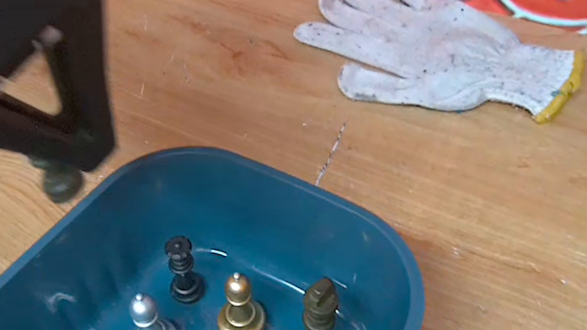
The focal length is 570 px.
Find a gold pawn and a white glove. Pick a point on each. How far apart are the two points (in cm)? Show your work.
Gold pawn: at (245, 314), depth: about 29.4 cm
White glove: at (453, 58), depth: about 43.1 cm
Gap in the image plane: about 22.5 cm
Depth gap = 43.1 - 29.4 = 13.7 cm
Straight-line distance = sqrt(gap in the image plane^2 + depth gap^2) = sqrt(22.5^2 + 13.7^2) = 26.3 cm
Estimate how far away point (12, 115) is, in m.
0.149
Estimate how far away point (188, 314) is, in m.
0.310
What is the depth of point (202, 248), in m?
0.335
